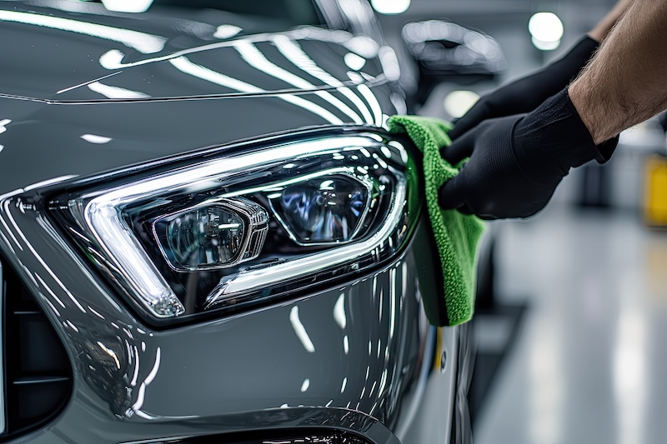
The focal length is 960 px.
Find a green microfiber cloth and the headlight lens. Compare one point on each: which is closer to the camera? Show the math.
Green microfiber cloth: pixel (445, 221), depth ≈ 120.1 cm
Headlight lens: pixel (246, 222), depth ≈ 105.9 cm
Comparison: 105.9 < 120.1
Closer: headlight lens
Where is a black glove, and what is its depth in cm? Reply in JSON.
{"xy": [519, 161], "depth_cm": 121.0}
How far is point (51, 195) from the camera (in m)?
1.01
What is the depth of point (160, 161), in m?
1.05
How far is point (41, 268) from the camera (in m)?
1.00
